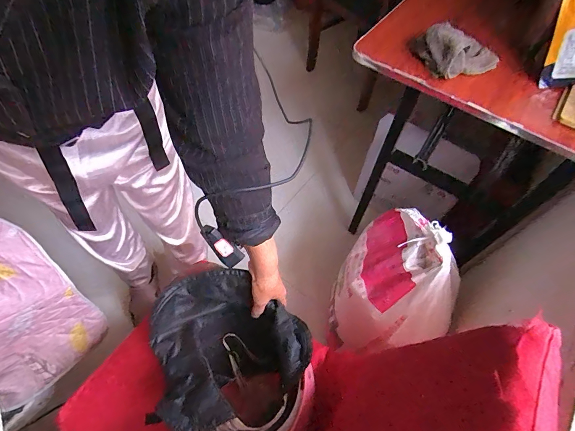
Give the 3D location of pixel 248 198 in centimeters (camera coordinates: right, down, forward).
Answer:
(-5.0, -2.2, 42.1)

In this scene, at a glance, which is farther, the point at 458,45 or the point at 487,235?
the point at 487,235

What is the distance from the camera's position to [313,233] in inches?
52.43

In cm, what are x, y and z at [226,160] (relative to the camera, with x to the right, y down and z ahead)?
(-6.6, -5.9, 35.5)

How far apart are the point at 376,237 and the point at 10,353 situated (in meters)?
0.906

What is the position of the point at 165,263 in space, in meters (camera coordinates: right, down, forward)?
(-0.414, 0.165, 1.096)

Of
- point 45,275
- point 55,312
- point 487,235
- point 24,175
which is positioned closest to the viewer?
point 24,175

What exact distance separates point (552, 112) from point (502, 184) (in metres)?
0.196

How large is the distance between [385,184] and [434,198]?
21.0 cm

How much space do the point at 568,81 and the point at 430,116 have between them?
25.9 centimetres

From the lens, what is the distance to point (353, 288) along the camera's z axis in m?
0.777

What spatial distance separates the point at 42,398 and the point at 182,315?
49.3cm

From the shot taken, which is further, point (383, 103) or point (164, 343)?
point (383, 103)

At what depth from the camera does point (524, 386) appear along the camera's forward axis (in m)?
0.245

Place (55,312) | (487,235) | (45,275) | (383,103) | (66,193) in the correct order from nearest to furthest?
(66,193) → (45,275) → (55,312) → (487,235) → (383,103)

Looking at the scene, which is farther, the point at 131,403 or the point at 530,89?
the point at 530,89

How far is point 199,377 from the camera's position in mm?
517

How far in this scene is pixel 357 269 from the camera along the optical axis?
789 mm

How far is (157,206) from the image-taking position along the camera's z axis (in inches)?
27.79

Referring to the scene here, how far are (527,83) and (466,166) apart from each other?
0.255 metres

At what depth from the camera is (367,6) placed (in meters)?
1.363

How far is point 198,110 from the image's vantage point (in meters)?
0.302

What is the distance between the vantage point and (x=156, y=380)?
25.11 inches
